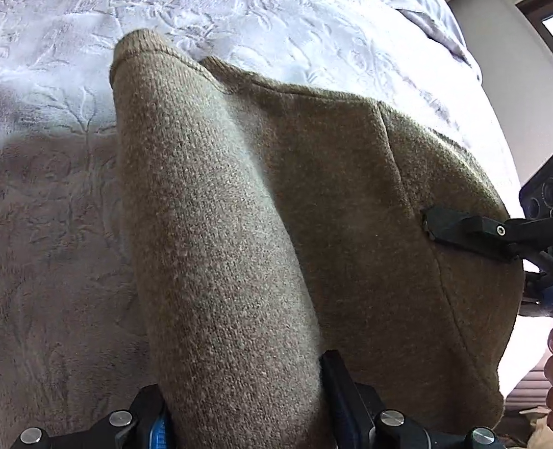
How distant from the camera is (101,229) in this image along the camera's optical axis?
14.5 cm

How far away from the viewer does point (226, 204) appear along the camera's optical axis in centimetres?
10.2

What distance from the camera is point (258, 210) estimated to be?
0.11m

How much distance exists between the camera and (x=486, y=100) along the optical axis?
609 mm

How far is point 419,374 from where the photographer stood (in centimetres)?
12.8

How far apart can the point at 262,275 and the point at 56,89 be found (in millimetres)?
189

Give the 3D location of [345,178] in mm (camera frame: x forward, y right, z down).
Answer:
(155, 34, -24)

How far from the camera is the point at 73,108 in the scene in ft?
0.53

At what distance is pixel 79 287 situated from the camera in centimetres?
12.8

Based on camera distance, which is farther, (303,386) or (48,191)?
(48,191)

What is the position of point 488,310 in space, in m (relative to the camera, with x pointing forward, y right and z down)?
(0.127, 0.107, 0.038)

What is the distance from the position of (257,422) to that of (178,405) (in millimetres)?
23

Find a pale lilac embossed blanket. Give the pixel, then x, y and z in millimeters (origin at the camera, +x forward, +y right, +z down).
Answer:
[1,184], at (124, -150, -31)

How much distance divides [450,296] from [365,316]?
0.142 ft

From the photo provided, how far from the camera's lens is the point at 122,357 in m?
0.12

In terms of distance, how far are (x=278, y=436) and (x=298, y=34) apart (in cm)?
33.0

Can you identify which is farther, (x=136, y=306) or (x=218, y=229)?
(x=136, y=306)

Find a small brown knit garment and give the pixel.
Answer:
(256, 214)

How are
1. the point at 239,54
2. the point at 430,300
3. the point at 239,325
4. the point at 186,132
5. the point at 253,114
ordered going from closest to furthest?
1. the point at 239,325
2. the point at 186,132
3. the point at 430,300
4. the point at 253,114
5. the point at 239,54
